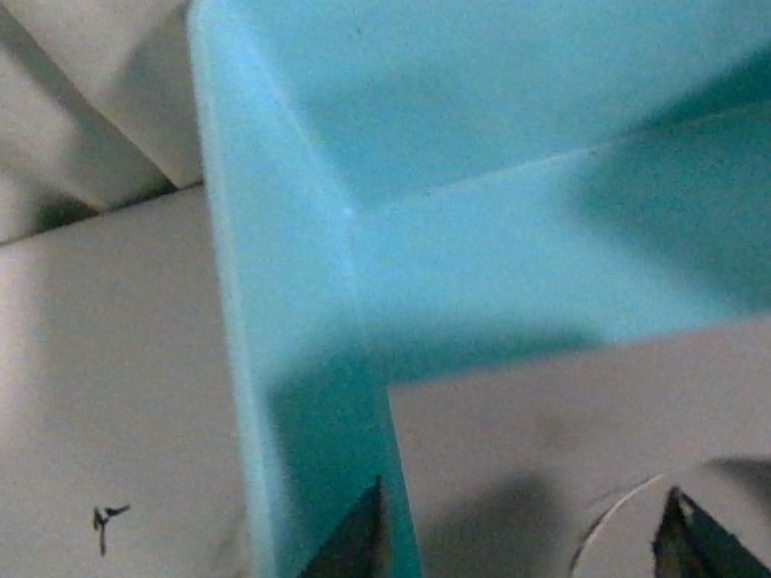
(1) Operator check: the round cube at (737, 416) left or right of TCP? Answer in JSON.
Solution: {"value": "right"}
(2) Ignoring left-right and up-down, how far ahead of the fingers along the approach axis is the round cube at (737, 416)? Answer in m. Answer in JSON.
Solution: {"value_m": 0.031}
